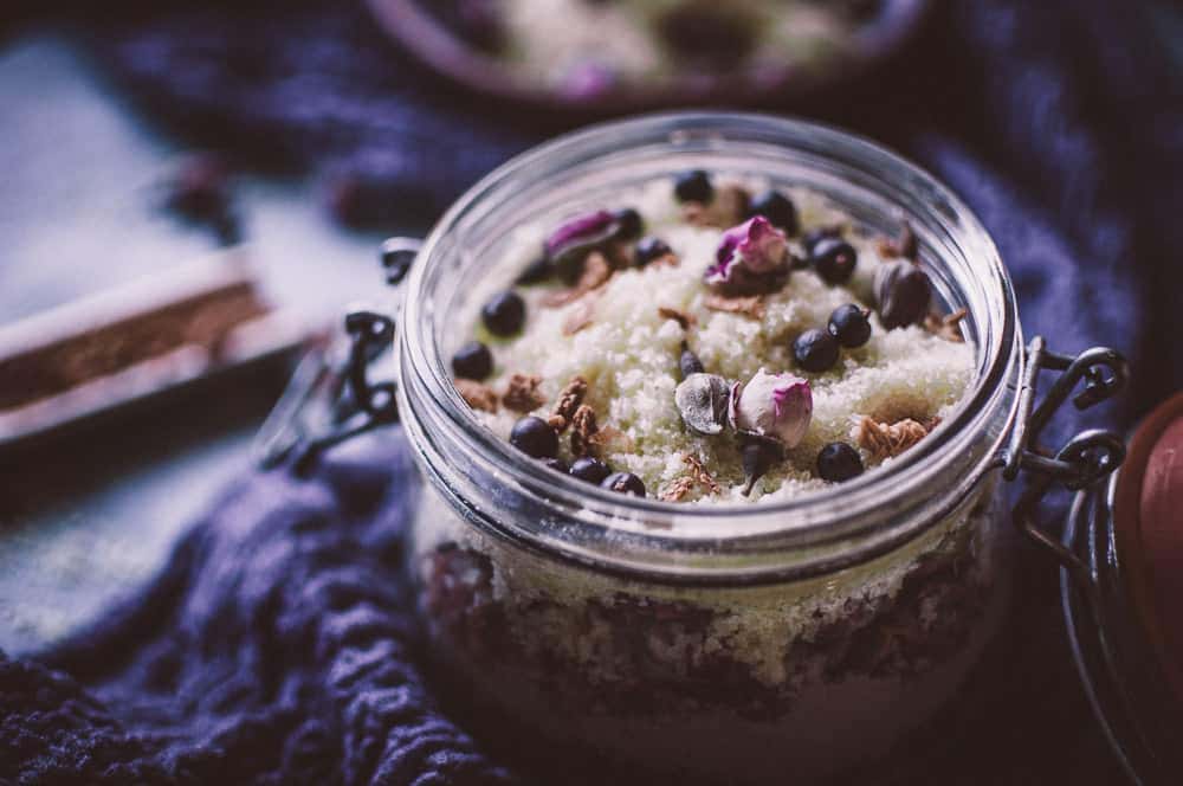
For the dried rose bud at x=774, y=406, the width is 0.5 inches.
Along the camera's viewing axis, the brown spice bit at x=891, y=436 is 10.1 inches out.
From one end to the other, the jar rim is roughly 3.7 inches.
